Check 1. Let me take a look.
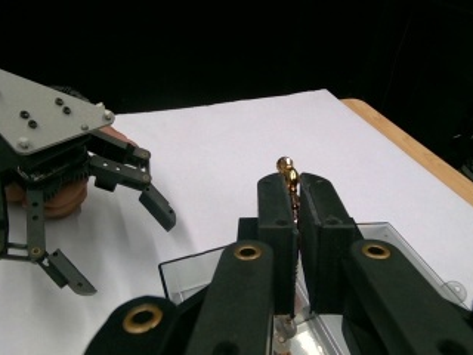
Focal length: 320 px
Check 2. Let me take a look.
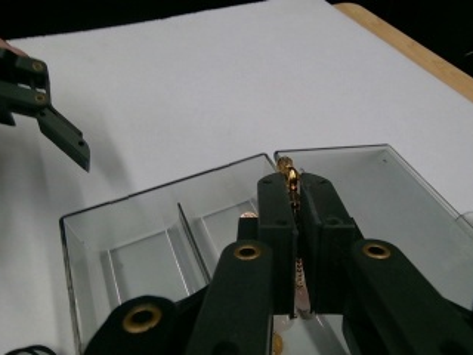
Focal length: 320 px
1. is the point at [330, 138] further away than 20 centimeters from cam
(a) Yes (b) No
(a) Yes
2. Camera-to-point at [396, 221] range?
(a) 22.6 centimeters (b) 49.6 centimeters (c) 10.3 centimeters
(a) 22.6 centimeters
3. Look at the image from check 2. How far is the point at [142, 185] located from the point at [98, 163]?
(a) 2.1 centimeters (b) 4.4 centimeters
(b) 4.4 centimeters
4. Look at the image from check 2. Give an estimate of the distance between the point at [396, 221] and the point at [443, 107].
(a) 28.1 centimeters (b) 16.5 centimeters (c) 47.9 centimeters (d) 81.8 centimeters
(b) 16.5 centimeters
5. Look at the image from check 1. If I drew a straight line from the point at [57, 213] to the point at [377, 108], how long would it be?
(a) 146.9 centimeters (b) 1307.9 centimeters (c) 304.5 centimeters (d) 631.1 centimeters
(a) 146.9 centimeters
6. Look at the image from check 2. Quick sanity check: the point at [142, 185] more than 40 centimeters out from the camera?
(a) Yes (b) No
(b) No
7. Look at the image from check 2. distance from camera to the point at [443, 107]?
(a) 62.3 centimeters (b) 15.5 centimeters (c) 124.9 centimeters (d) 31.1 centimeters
(d) 31.1 centimeters
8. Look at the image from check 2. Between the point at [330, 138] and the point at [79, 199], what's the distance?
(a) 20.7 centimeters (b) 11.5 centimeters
(a) 20.7 centimeters
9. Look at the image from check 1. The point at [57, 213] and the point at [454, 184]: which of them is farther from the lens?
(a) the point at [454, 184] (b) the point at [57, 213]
(a) the point at [454, 184]
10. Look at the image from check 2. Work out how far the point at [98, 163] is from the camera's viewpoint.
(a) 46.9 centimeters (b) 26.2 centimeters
(b) 26.2 centimeters
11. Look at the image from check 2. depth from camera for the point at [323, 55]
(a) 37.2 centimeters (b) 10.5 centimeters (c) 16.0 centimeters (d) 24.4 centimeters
(a) 37.2 centimeters
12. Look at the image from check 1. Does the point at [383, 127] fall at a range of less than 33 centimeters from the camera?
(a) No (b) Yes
(a) No
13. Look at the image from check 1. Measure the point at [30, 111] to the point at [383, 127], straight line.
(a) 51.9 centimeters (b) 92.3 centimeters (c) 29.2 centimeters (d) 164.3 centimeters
(a) 51.9 centimeters
